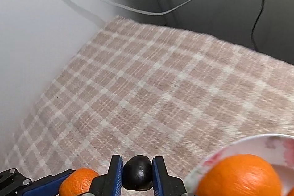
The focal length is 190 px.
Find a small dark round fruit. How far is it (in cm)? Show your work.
Pixel: (137, 172)
Edge pixels: (137, 155), (137, 191)
Span in the image = 191 - 155 = 36 px
Physical span ≈ 2.4 cm
Distance from the camera = focal length · physical span / span in the image = 190 · 2.4 / 36 = 12.7 cm
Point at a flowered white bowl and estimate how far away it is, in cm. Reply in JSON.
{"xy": [288, 147], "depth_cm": 12.6}
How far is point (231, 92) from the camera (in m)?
0.209
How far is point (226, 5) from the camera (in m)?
0.322
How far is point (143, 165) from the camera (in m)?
0.118
